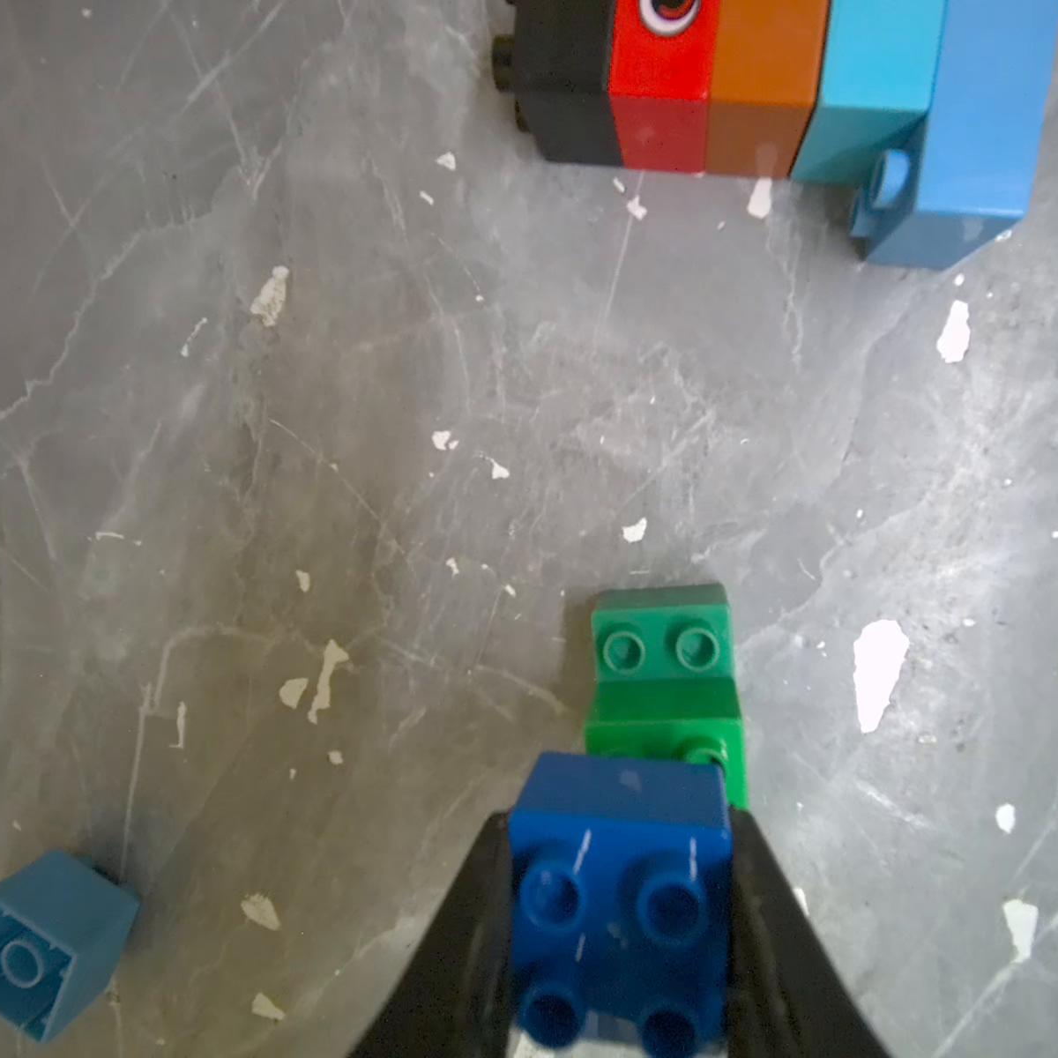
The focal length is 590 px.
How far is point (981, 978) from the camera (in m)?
0.150
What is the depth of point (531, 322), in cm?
14.9
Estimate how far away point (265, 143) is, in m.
0.154
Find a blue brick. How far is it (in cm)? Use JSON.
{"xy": [55, 916], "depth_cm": 16.4}
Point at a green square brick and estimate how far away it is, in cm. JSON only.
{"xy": [661, 629], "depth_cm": 13.3}
